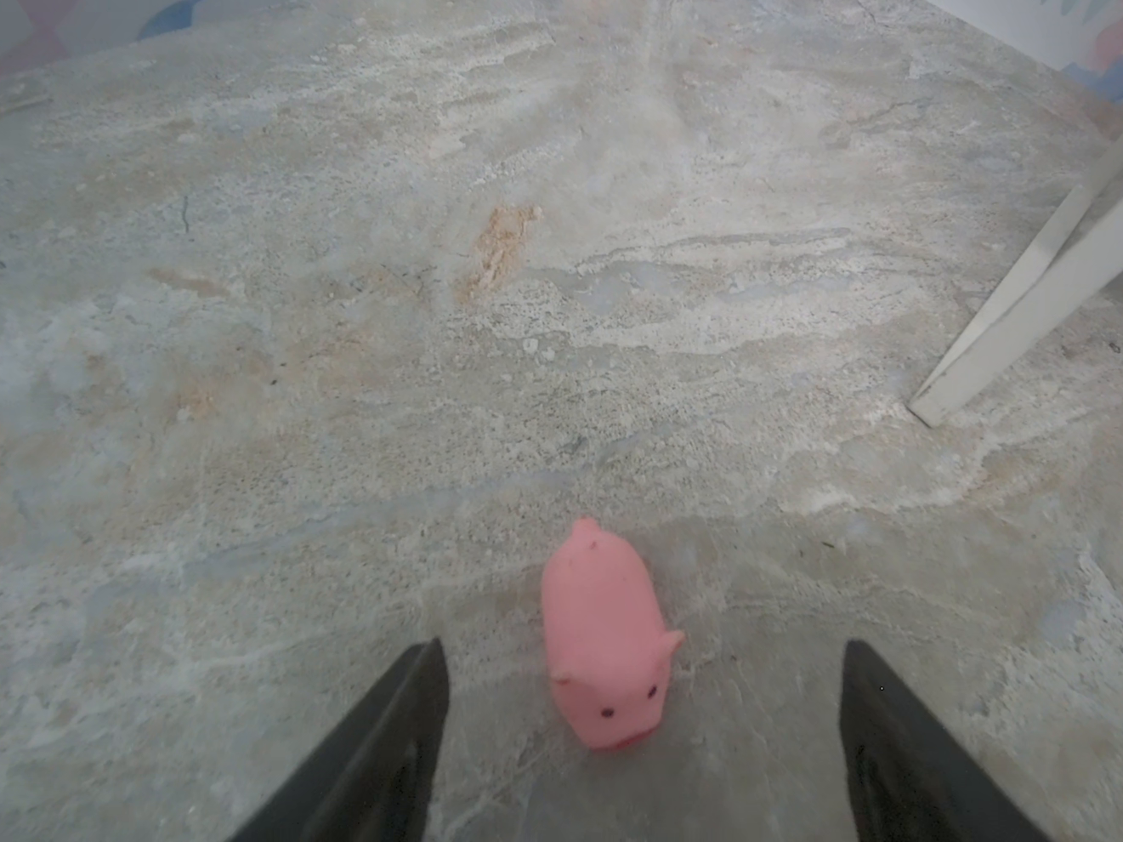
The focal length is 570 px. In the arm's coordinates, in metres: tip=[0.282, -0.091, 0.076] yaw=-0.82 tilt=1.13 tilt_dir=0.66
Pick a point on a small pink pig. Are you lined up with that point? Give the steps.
Small pink pig: at (603, 647)
Going straight down, the gripper lands at: (606, 701)
Offset right in the image ≈ -0.001 m
Offset up in the image ≈ 0.011 m
Image right, in the arm's axes = (cos(yaw), sin(yaw)) = (cos(-0.82), sin(-0.82)) = (0.682, -0.731)
Image up, in the arm's axes = (-sin(yaw), cos(yaw)) = (0.731, 0.682)
Move = offset right × image right + offset up × image up = -0.001 × (0.682, -0.731) + 0.011 × (0.731, 0.682) = (0.007, 0.008) m
Goal = tip + move = (0.282, -0.091) + (0.007, 0.008) = (0.289, -0.083) m
Length of the move = √(0.007² + 0.008²) = 0.011 m
Lined up (within 0.02 m)? 0.011 < 0.02, so yes
